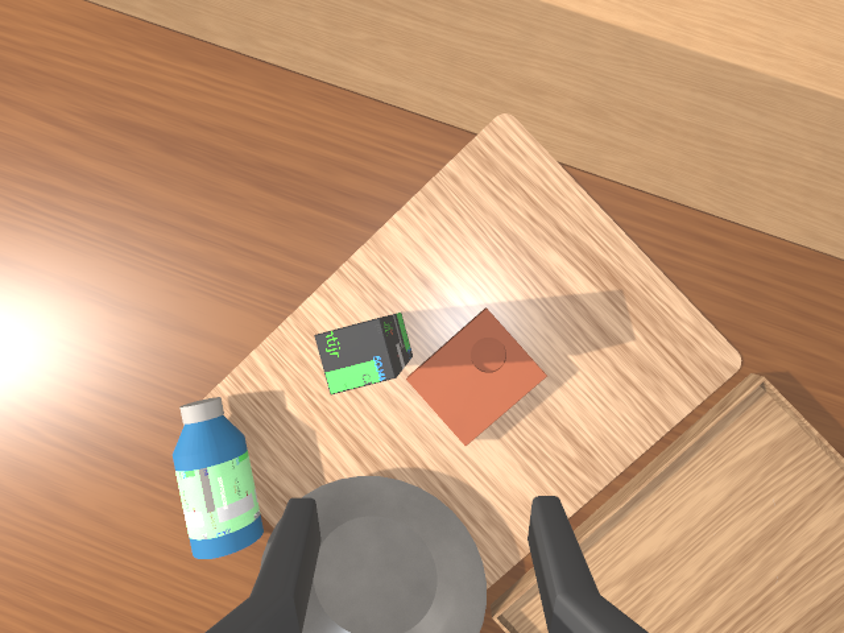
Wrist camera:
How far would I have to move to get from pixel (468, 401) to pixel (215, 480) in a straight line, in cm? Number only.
19.6
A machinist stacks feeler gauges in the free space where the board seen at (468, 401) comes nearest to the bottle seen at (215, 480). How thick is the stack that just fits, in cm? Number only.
13.6
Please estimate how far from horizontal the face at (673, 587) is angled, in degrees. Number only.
0
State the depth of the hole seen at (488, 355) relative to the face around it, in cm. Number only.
0.5
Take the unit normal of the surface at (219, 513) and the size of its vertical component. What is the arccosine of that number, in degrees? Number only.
23
